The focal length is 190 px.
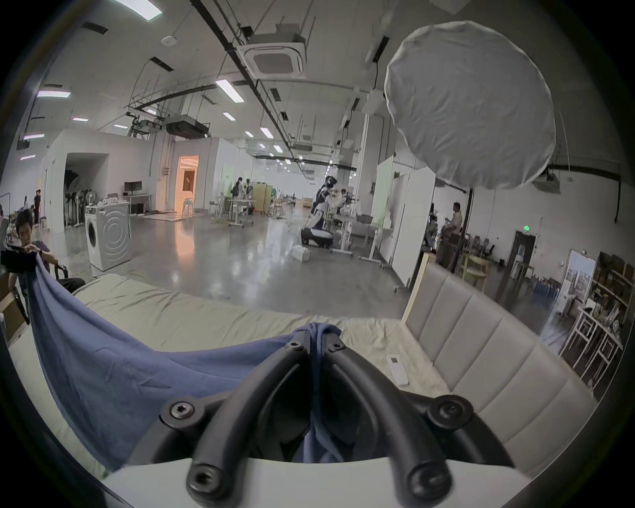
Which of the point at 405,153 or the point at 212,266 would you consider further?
the point at 405,153

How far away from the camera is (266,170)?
22.216 ft

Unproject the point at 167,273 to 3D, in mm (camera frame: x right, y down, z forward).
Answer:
(-1976, 245, 1942)

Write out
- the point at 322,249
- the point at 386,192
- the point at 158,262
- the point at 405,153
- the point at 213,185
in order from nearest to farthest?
the point at 158,262 → the point at 386,192 → the point at 322,249 → the point at 405,153 → the point at 213,185

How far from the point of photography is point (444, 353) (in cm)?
56.7

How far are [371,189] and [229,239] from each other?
4.224 m

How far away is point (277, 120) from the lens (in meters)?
5.891

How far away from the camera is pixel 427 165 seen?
81.5 centimetres

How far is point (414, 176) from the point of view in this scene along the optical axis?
2.661 m

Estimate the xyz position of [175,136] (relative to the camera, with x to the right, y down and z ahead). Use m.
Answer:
(-5.611, -4.649, 4.978)

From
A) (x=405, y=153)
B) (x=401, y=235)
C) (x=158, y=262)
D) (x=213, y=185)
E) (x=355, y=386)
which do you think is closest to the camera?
(x=355, y=386)

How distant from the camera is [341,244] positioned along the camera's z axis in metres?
4.449

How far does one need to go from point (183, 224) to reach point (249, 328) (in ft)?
17.552

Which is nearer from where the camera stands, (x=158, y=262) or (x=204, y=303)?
(x=204, y=303)

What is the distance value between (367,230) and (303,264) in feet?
8.111

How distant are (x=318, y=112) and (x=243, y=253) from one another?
5892mm

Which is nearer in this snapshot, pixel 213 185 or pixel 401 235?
pixel 401 235

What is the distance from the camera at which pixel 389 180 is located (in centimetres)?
338.5

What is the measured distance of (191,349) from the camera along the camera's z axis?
21.10 inches

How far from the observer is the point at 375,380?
6.0 cm

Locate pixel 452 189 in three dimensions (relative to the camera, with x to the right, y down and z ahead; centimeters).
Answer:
(641.7, -310.0, 713.0)

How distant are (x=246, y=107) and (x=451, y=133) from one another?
7185 millimetres

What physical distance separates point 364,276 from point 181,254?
118.56 inches
